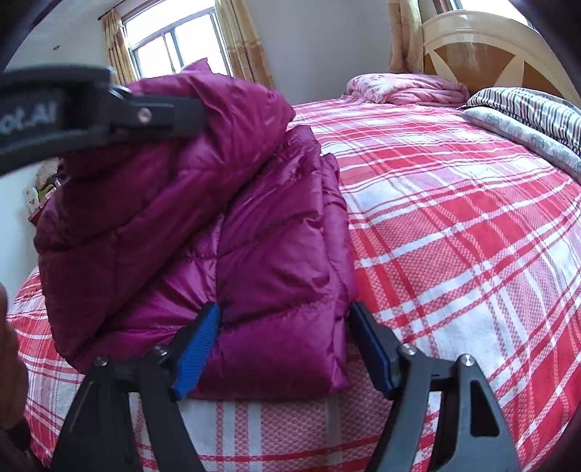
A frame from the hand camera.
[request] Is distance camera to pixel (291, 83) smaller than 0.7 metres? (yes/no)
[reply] no
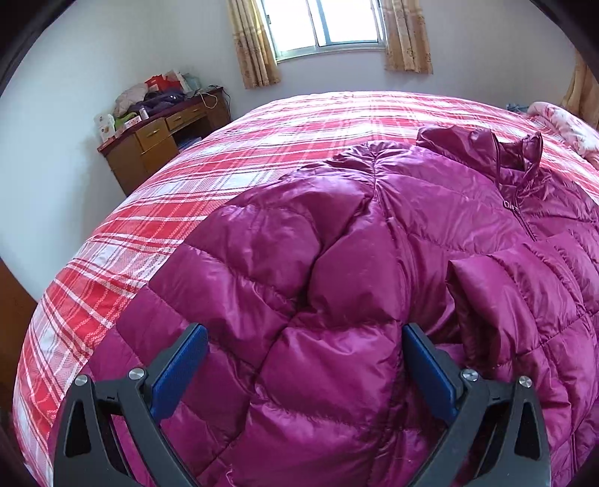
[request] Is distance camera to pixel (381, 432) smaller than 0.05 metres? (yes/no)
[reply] no
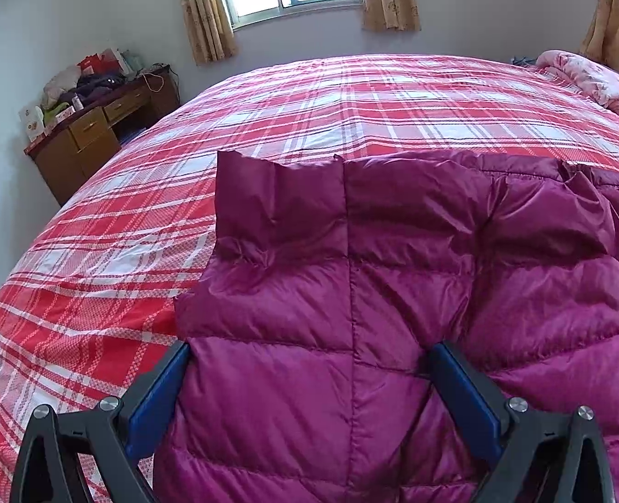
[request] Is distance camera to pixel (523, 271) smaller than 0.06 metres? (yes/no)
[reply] no
